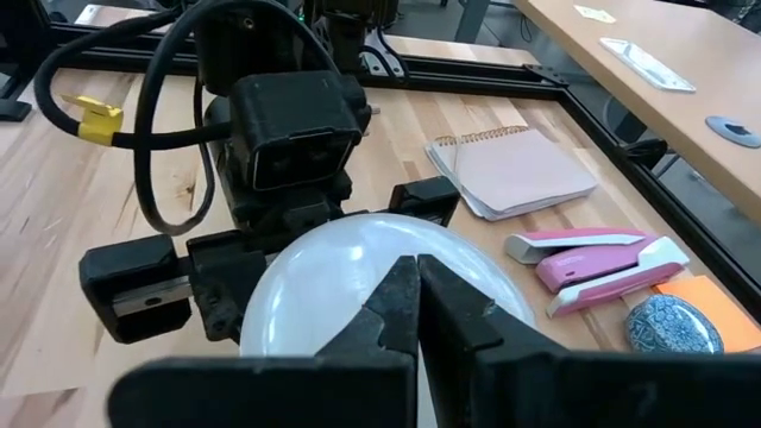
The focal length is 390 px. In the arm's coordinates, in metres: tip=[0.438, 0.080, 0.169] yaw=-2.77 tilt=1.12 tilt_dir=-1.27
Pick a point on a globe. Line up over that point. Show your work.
Globe: at (316, 279)
Where the gripper would land: below the picture
Error right in the picture ~ -0.029 m
Error up in the picture ~ 0.006 m
Picture right, in the arm's axes = (cos(yaw), sin(yaw)) = (cos(-2.77), sin(-2.77)) = (-0.932, -0.363)
Picture up, in the arm's axes = (-sin(yaw), cos(yaw)) = (0.363, -0.932)
Move = error right * picture right + error up * picture up = -0.029 * (-0.932, -0.363) + 0.006 * (0.363, -0.932) = (0.029, 0.005) m
New position = tip + move = (0.438, 0.080) + (0.029, 0.005) = (0.467, 0.085) m
Distance to move = sqrt(0.029**2 + 0.005**2) = 0.029 m
Lined up before the move (within 0.02 m)? 0.029 >= 0.02, so no
